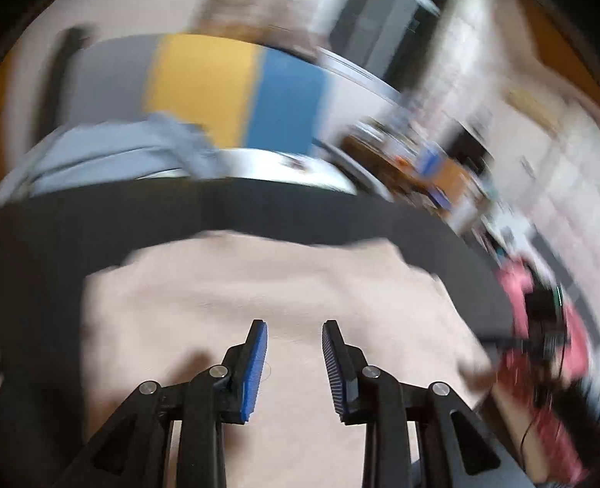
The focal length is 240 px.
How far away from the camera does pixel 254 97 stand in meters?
0.80

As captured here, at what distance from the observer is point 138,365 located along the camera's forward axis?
0.435 feet

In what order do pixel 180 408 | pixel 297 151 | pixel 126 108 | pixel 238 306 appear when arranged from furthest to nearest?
pixel 297 151
pixel 126 108
pixel 238 306
pixel 180 408

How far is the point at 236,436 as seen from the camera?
0.13 meters

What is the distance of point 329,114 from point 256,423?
1503mm

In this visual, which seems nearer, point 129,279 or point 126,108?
point 129,279

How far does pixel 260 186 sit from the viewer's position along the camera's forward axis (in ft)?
1.45

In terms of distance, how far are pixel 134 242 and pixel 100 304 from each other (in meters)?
0.10

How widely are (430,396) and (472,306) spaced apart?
47.8cm

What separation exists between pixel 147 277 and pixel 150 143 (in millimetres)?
533

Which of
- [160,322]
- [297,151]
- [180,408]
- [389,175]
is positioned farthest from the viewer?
[389,175]

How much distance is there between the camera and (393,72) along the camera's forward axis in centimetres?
139.7

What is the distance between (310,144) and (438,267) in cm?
82.0

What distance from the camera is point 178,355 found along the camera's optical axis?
0.500ft

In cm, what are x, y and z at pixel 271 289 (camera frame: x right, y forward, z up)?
(-2.8, 23.3, -4.5)

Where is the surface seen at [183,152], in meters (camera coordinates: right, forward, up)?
(-0.338, 0.599, 0.274)

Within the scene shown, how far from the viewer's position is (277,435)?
0.14 meters

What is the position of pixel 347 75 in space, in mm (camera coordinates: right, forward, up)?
(294, 1176, 1052)

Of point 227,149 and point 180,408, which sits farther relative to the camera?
point 227,149

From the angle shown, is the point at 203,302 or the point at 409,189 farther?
the point at 409,189

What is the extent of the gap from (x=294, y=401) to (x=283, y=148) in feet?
3.26

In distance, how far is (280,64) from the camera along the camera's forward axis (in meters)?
0.78

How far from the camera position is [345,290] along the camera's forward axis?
0.27 metres
